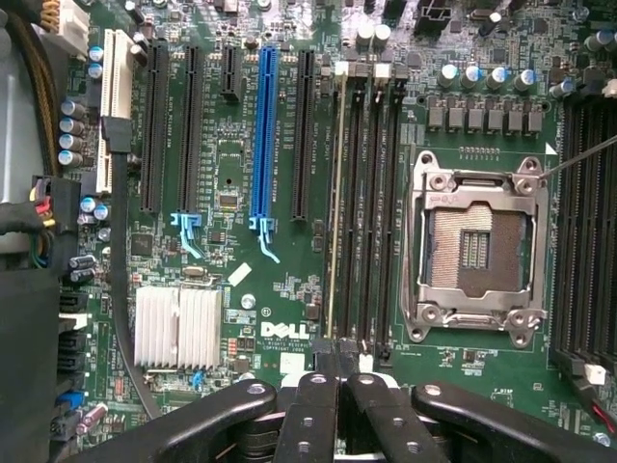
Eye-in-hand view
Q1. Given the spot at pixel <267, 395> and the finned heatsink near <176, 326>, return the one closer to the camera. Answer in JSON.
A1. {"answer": "spot at pixel <267, 395>"}

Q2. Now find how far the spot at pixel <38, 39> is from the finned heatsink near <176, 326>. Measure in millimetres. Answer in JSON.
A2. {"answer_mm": 162}

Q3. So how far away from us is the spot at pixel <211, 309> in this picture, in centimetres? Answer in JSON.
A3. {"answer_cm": 20.3}

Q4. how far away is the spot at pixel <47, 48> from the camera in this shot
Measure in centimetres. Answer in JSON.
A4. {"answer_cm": 19.6}

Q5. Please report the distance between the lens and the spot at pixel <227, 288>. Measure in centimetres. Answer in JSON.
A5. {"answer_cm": 21.0}

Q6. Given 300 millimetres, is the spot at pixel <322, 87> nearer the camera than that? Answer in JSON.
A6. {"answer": true}

